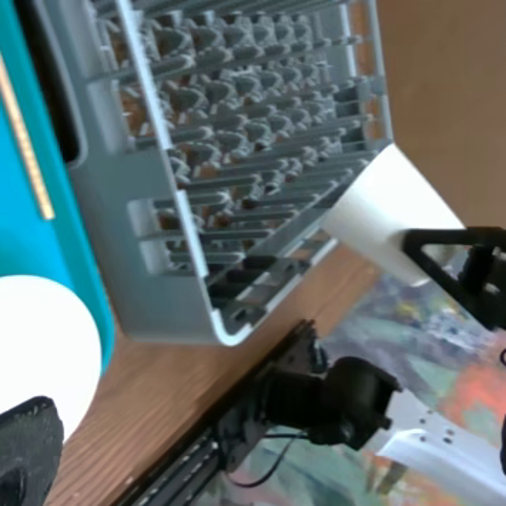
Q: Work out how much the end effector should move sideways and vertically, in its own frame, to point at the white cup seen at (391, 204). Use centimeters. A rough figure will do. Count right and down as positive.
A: [7, 3]
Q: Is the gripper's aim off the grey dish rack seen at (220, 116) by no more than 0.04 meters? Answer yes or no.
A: no
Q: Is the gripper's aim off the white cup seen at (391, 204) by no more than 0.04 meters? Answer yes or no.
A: no
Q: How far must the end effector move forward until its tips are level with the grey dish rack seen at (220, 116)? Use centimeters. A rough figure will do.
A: 42
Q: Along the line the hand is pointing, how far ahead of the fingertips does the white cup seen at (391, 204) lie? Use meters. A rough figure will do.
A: 0.22
